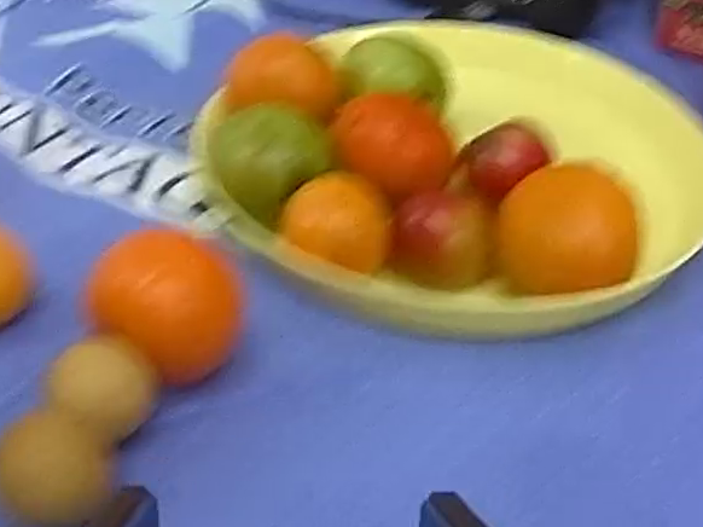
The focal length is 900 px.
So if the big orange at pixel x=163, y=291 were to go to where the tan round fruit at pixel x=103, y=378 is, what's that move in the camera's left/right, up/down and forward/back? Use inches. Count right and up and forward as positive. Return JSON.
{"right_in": -0.5, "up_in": -0.8, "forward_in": -0.4}
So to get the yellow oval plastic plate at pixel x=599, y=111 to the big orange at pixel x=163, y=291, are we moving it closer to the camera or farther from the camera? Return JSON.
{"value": "closer"}
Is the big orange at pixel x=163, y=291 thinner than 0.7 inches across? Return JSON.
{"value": false}
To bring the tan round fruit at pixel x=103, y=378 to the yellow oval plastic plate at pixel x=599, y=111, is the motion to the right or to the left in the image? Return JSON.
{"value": "right"}
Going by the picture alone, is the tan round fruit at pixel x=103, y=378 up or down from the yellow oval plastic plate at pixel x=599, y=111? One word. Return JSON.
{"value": "down"}
